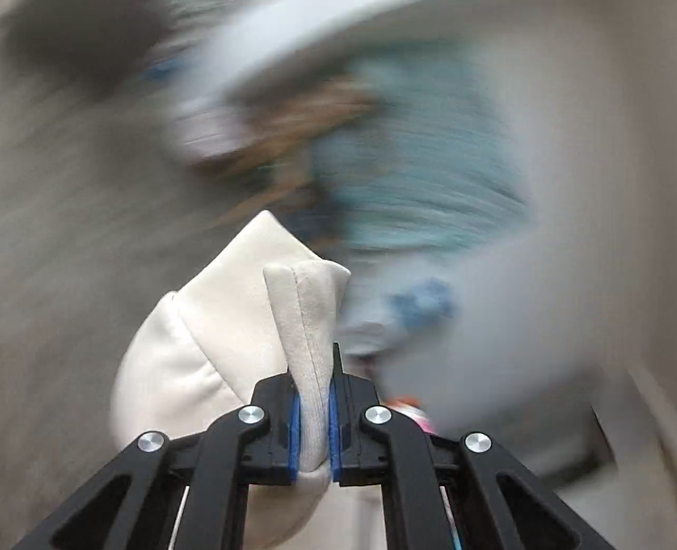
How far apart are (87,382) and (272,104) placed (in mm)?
1513

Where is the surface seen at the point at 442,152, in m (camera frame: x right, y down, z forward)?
(0.626, -0.722, 1.760)

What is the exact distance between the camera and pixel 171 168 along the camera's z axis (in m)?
1.080

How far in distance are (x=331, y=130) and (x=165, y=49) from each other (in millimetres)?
1039

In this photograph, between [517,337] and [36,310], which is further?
[517,337]

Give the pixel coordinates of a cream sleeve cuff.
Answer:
(307, 318)

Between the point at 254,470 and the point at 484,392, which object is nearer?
the point at 254,470

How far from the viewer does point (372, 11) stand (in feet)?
3.500

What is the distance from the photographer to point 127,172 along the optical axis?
850 mm

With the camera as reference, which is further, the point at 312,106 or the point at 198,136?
the point at 312,106

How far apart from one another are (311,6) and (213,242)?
43.46 inches

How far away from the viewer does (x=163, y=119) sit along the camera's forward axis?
109.1cm

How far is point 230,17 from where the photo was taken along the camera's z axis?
1.034 meters

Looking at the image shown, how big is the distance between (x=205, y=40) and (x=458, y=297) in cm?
213.3

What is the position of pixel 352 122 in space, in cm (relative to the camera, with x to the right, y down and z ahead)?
(9.5, -87.7, 172.7)

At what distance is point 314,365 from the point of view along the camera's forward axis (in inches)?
4.17

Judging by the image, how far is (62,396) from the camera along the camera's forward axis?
47.3 centimetres

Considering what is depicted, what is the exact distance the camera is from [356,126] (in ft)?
5.698
